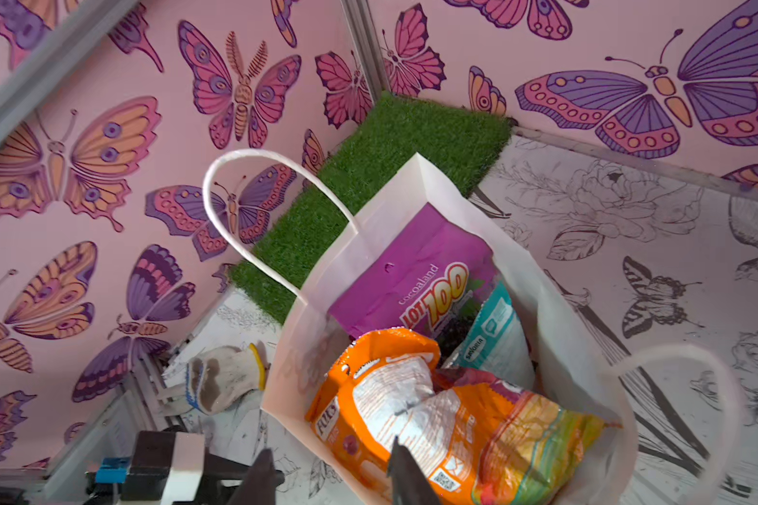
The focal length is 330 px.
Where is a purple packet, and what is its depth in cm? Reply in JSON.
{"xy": [428, 284], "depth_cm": 25.0}
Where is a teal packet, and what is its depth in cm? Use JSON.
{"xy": [492, 350], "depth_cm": 23.7}
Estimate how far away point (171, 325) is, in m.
0.673
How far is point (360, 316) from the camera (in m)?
0.255
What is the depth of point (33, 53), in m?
0.370
